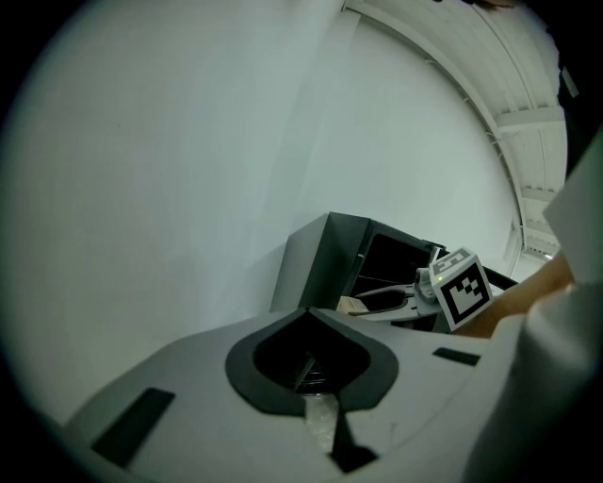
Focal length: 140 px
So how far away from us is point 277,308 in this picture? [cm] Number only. 82.0
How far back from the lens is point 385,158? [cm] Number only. 67.8
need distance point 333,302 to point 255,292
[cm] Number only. 42.2
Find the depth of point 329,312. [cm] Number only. 10.0
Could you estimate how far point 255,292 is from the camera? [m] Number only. 0.686
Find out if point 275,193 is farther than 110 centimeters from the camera No
